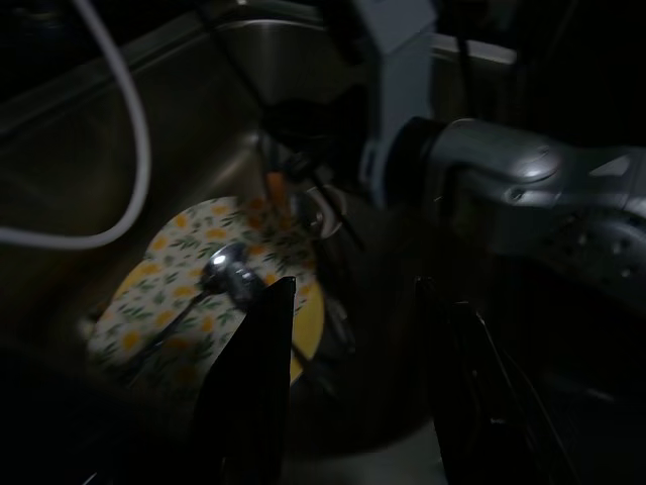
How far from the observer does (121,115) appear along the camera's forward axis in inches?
14.54

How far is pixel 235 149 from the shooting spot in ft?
1.774

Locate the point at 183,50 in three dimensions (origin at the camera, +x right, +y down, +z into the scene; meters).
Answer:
(-0.150, -0.208, 0.415)

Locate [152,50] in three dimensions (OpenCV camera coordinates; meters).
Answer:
(-0.168, -0.191, 0.381)

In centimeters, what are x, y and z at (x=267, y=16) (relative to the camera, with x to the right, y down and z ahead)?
(-7.1, -28.4, 48.6)

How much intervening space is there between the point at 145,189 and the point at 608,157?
369 millimetres

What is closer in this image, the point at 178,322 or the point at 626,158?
the point at 626,158

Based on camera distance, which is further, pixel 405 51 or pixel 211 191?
pixel 211 191

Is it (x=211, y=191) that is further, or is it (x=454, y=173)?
(x=211, y=191)

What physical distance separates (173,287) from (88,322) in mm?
80

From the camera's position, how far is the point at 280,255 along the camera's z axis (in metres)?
0.432

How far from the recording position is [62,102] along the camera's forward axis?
0.316m

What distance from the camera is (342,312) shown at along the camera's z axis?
0.412 metres

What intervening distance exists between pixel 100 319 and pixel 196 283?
9.0 cm

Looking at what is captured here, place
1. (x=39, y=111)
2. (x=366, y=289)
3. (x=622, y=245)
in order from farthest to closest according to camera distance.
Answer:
1. (x=366, y=289)
2. (x=39, y=111)
3. (x=622, y=245)

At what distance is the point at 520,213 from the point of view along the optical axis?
0.179 metres

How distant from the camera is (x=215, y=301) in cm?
38.8

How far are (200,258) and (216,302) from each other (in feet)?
0.183

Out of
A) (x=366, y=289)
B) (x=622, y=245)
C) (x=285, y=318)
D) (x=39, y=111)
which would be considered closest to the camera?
(x=285, y=318)

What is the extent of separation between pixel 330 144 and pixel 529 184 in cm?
10.5

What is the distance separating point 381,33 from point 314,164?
0.264 feet

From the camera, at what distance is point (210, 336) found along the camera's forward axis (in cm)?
36.5

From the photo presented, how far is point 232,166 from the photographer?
0.530 meters
